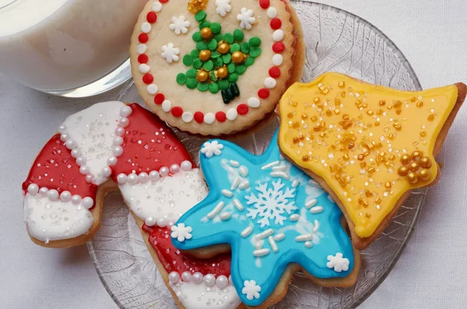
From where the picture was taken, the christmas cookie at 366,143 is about 39 cm away.
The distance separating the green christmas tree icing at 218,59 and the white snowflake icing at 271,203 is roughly 7 cm.
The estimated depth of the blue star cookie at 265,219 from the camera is 39 cm.
